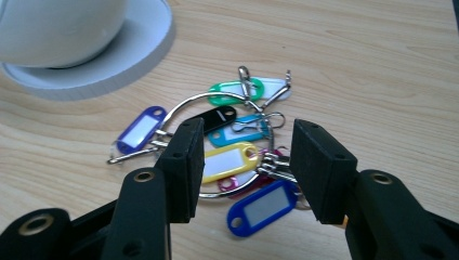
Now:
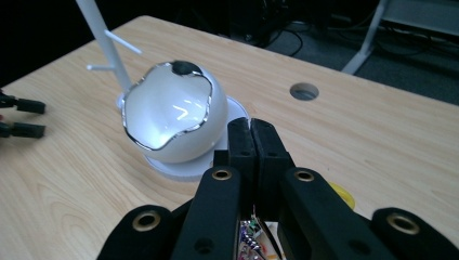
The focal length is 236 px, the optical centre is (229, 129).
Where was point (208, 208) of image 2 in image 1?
on the gripper
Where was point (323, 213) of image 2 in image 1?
on the gripper
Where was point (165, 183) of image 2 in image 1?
[51, 107]
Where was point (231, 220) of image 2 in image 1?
on the gripper
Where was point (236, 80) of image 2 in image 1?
out of view
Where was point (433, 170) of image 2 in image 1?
[403, 27]
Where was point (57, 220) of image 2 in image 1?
out of view
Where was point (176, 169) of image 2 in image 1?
[64, 81]
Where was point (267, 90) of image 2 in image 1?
out of view
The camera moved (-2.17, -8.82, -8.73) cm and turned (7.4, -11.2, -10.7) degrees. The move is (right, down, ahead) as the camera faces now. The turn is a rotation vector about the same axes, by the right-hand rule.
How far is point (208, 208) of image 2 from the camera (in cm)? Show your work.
Match in image 1: it moves with the camera, so can't triangulate
Depth by eye ≈ 5.9 cm
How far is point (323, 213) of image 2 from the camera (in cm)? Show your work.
Match in image 1: it moves with the camera, so can't triangulate
Depth by eye ≈ 5.7 cm
